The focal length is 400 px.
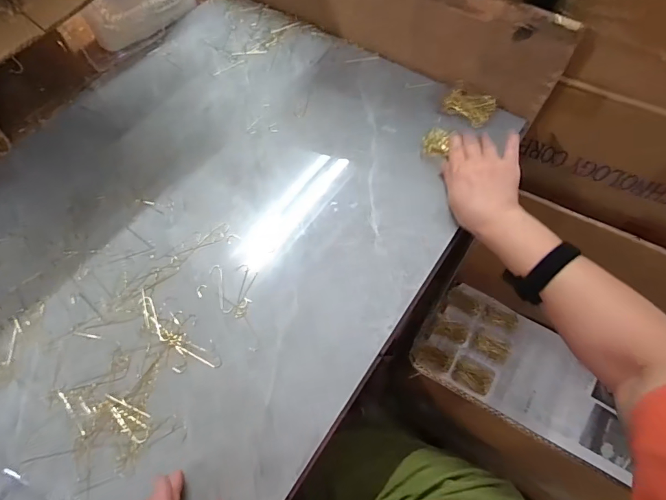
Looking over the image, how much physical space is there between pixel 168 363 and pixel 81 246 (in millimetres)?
207

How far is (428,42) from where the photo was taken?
603 mm

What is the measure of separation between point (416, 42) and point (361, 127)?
0.163 metres

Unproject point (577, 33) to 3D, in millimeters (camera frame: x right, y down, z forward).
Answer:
(292, -258, 476)

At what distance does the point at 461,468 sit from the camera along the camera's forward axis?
0.542 meters

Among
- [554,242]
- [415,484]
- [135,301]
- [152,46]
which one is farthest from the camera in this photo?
[152,46]

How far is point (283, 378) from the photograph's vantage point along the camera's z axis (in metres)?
0.422

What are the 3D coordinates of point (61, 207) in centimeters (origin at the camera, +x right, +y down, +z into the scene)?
(-36.0, -5.6, 52.7)

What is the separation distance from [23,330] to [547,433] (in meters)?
0.888

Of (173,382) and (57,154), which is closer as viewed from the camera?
(173,382)

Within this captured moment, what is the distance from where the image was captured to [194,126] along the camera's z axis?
0.592 meters

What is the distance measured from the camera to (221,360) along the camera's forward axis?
434 mm

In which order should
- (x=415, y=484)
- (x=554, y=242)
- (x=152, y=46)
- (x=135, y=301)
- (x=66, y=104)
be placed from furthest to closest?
1. (x=152, y=46)
2. (x=66, y=104)
3. (x=415, y=484)
4. (x=135, y=301)
5. (x=554, y=242)

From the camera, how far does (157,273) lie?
0.482 meters

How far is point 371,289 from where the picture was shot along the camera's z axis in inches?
18.67

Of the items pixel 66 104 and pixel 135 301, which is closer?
pixel 135 301

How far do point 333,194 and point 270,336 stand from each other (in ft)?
0.689

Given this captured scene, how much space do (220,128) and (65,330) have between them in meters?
0.333

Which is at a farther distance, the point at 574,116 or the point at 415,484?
the point at 574,116

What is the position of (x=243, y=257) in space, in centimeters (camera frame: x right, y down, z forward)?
(-11.1, 1.0, 49.1)

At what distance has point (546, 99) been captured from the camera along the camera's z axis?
576 millimetres

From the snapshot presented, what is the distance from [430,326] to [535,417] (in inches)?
10.58

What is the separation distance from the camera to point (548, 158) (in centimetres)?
66.2
